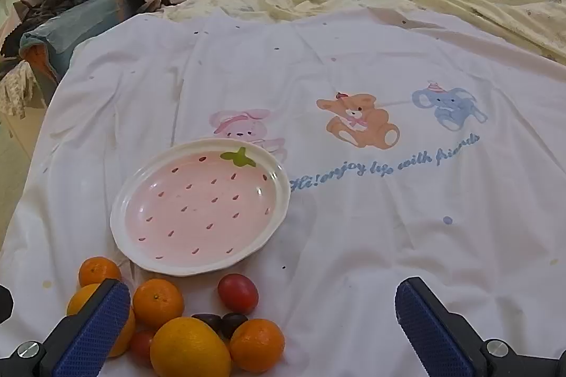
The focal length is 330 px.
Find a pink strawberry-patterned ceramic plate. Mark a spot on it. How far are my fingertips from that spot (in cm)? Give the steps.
Where the fingertips would meet: at (265, 278), depth: about 12.9 cm
Pink strawberry-patterned ceramic plate: at (199, 210), depth: about 36.5 cm
Ahead = object depth - fingertip depth = 36.5 - 12.9 = 23.6 cm
Right of the fingertips: about -7.3 cm
Down from the fingertips: about -1.2 cm
Total distance = sqrt(ahead^2 + right^2 + down^2) = sqrt(23.6^2 + (-7.3)^2 + (-1.2)^2) = 24.7 cm
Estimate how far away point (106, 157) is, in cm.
43.0
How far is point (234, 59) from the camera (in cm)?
62.5
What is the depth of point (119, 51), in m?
0.630
